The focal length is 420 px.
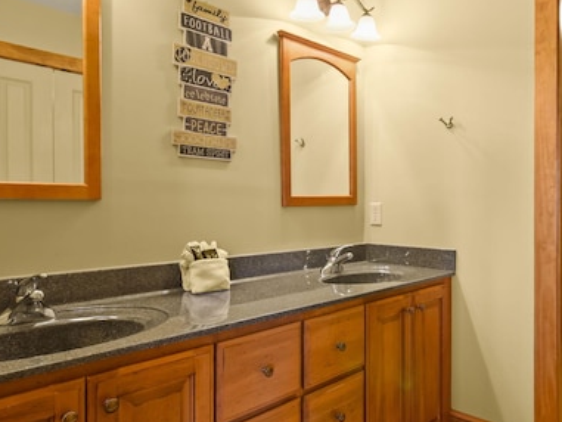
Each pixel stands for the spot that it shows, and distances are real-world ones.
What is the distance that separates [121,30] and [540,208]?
69.0 inches

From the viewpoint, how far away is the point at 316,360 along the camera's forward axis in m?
1.41

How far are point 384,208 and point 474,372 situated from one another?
95 centimetres

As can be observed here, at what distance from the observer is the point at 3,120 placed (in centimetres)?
141

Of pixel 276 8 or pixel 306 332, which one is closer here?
pixel 306 332

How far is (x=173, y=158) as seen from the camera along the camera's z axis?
5.64 ft

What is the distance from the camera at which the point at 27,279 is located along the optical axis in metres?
1.40

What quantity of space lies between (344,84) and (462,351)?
1.52 metres

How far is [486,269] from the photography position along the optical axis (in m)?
1.87

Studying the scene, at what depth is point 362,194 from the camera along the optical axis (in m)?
2.40

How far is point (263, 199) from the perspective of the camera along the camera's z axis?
1979mm

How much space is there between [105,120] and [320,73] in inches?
42.9

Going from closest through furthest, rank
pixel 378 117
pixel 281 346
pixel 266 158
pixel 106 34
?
pixel 281 346 < pixel 106 34 < pixel 266 158 < pixel 378 117

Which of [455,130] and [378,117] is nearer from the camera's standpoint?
[455,130]

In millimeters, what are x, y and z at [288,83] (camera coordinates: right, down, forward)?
(47, -604, 2035)

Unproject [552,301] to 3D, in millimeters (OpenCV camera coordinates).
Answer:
(1125, 377, 1599)

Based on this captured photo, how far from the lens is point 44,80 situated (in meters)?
1.47

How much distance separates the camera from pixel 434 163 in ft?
6.82

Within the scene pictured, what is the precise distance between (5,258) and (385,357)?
1.32m

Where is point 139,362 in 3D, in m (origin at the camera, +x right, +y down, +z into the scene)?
(-0.32, 0.36, 1.07)

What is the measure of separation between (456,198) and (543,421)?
3.43 feet

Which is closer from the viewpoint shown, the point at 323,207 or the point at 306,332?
the point at 306,332

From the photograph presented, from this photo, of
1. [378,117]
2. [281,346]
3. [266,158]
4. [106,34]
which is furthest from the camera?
[378,117]
